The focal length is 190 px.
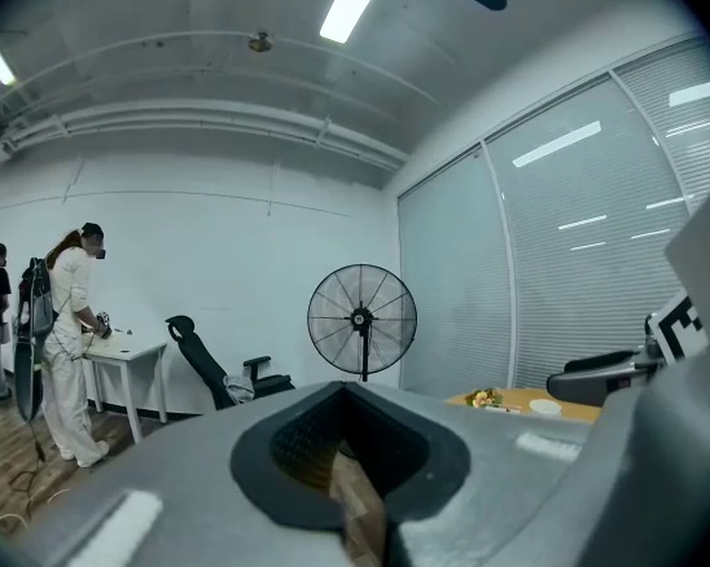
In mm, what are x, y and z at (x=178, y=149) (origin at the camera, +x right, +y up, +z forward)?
(-1737, 1364, 1291)

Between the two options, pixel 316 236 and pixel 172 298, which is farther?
pixel 316 236

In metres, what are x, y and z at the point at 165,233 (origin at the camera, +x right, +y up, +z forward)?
(-1.628, 0.443, 1.239)

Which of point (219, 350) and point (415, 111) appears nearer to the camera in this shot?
point (219, 350)

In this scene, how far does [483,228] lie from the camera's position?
47.74 inches

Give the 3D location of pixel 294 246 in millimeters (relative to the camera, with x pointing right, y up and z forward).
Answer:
(-563, 350, 1769)

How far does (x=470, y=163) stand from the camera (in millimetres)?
1269

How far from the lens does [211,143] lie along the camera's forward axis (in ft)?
4.782

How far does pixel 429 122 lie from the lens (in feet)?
5.178

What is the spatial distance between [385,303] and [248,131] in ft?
6.146

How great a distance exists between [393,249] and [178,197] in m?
2.191

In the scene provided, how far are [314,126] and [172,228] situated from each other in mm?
1525

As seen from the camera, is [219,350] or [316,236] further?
[316,236]

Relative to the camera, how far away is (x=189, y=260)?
1334mm

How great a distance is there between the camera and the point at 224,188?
1.509 meters

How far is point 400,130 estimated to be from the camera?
194.6cm

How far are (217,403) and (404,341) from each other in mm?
1309

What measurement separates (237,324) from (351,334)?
3.195 feet

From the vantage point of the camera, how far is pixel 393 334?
4.269ft

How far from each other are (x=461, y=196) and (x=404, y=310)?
99.3 centimetres

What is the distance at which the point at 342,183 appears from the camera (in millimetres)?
2085
